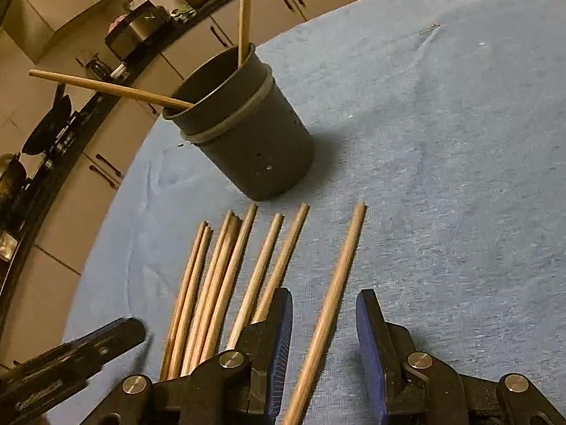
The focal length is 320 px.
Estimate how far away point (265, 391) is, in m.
0.071
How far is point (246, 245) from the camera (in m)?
0.237
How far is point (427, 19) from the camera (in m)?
0.311
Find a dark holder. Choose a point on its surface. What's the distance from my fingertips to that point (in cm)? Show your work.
Where the fingertips would meet: pixel (324, 303), depth ≈ 12.9 cm
Dark holder: pixel (241, 120), depth ≈ 19.8 cm
Forward = object depth - fingertip depth = 19.8 - 12.9 = 6.9 cm
Right of the fingertips ≈ -5.3 cm
Down from the fingertips ≈ -9.7 cm
Distance = √(forward² + right² + down²) = √(6.9² + (-5.3)² + (-9.7)²) = 13.0 cm
